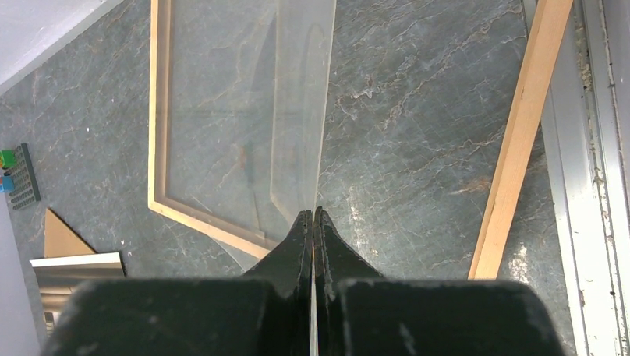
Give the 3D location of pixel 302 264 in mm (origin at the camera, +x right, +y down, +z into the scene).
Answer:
(-3, 22, 87)

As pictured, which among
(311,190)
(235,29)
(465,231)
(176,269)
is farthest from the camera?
(176,269)

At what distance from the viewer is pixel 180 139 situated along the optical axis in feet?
1.487

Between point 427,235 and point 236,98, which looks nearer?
point 427,235

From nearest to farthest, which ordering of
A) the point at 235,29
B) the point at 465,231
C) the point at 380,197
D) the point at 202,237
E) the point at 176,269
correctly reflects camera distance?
the point at 465,231
the point at 380,197
the point at 235,29
the point at 202,237
the point at 176,269

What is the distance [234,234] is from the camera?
0.413 m

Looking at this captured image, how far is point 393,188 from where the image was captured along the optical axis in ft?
1.006

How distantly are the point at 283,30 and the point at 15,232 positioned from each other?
893 millimetres

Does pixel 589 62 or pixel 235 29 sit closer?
pixel 589 62

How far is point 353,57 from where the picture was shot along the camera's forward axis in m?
0.311

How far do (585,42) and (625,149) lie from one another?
0.261 ft

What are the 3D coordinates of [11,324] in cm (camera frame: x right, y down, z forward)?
(-77.8, 37.6, 86.3)

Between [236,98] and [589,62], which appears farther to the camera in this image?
[236,98]

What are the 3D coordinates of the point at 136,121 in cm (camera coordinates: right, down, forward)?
(-26.7, -8.5, 50.3)

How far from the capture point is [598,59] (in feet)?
0.748

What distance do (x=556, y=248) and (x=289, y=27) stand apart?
306 mm

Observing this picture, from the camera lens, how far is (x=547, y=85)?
222mm

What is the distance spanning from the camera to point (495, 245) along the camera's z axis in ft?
0.823

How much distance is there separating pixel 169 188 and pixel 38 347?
80.9 cm

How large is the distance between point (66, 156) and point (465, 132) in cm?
69.2

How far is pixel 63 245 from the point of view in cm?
68.5

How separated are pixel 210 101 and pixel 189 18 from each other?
0.107 meters

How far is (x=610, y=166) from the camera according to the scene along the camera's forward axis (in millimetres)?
236
